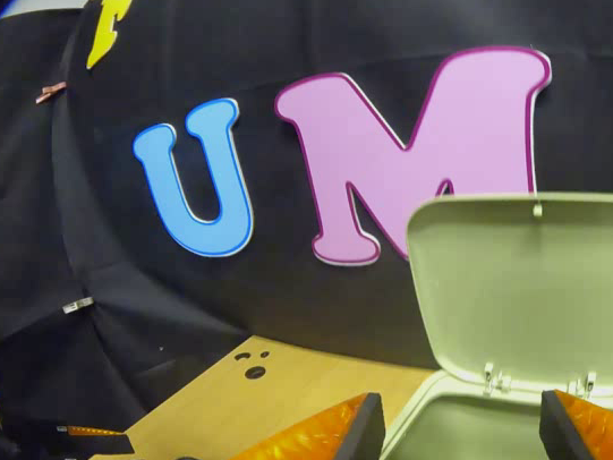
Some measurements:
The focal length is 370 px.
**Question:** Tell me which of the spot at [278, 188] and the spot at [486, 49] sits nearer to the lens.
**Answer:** the spot at [486, 49]

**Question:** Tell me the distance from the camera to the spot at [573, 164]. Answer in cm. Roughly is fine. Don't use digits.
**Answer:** twenty-nine centimetres

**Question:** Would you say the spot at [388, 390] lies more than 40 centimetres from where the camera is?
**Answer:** yes

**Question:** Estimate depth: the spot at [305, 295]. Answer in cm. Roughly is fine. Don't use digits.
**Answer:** sixty-five centimetres

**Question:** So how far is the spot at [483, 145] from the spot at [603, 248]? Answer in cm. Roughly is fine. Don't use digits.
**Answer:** twenty-two centimetres

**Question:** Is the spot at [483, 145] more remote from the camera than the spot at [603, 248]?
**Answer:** yes

